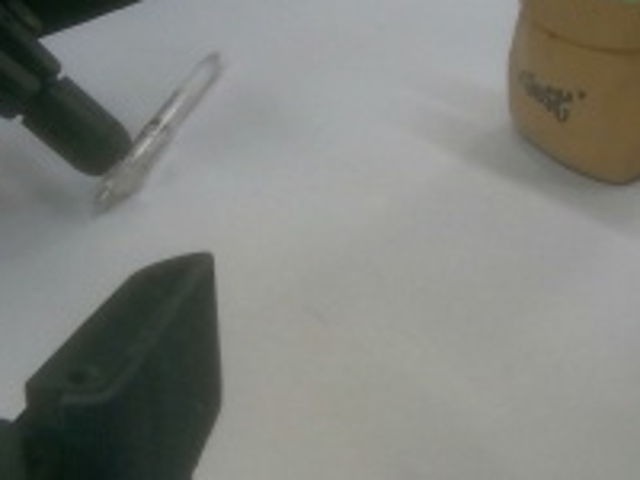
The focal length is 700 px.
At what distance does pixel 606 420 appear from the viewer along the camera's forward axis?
0.193m

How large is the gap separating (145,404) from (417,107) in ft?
0.957

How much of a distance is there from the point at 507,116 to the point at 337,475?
0.198 m

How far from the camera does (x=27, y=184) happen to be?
0.348m

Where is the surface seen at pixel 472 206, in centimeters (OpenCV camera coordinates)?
(6.2, -1.4, 27.8)

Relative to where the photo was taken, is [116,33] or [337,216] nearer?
[337,216]

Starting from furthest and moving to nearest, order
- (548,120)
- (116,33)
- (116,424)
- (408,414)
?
(116,33) → (548,120) → (408,414) → (116,424)

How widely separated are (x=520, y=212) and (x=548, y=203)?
0.51 inches

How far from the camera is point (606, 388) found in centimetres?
20.1

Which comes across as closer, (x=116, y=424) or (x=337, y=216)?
(x=116, y=424)

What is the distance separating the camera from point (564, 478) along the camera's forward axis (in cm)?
18.2

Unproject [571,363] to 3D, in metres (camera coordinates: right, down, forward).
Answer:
(0.079, 0.038, 0.210)

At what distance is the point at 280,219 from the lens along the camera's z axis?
29.3 cm

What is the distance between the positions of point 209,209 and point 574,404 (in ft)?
0.572

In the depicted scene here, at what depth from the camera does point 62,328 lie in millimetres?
263

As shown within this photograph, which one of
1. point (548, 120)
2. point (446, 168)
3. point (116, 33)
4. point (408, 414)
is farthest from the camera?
point (116, 33)

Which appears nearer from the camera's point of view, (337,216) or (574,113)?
(574,113)

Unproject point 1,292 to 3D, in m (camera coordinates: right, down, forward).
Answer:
(-0.126, 0.021, 0.286)

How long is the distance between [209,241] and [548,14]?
159mm

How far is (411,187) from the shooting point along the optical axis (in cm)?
29.4

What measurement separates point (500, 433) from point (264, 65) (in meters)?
0.278

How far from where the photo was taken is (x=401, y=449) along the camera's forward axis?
19.9 cm

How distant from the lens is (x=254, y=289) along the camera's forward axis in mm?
262
